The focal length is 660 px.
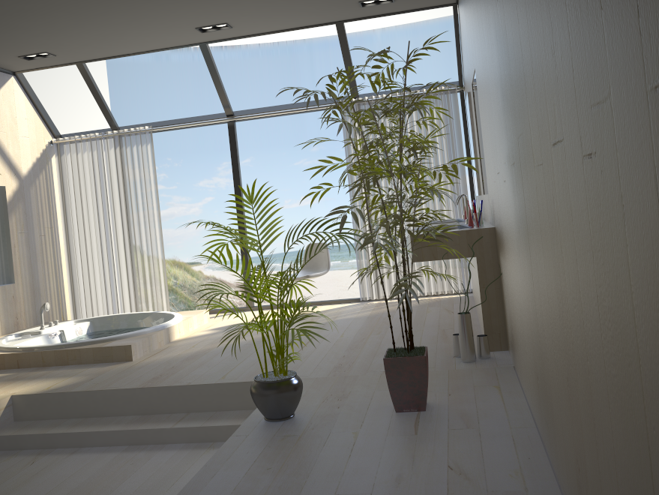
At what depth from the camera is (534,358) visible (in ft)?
8.54

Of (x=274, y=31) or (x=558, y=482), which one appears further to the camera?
(x=274, y=31)

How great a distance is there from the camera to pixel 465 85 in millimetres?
6326

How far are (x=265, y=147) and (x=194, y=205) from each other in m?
2.37

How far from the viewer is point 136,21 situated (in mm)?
5527

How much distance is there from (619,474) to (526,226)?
3.99ft

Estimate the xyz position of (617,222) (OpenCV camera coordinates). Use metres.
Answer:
(0.46, -0.04, 1.06)

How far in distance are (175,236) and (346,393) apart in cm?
1372

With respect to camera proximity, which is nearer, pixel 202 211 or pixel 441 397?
pixel 441 397

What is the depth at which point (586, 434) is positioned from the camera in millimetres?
1600

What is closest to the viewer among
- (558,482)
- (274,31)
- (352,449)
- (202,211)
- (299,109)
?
(558,482)

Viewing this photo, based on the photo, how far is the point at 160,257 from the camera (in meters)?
7.24

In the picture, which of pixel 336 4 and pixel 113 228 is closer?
pixel 336 4

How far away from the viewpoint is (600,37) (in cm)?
103

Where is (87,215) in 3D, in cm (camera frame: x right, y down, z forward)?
(-270, -36, 738)

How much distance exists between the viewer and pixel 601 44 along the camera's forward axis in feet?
3.36

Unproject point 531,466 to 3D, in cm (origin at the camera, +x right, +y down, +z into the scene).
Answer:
(72, 78, 243)

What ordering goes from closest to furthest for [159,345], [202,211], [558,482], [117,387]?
[558,482]
[117,387]
[159,345]
[202,211]

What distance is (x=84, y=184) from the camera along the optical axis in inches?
290

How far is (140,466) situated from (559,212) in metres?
2.82

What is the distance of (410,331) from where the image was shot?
3204 millimetres

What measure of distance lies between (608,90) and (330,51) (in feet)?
55.0

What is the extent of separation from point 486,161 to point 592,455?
3.00 metres
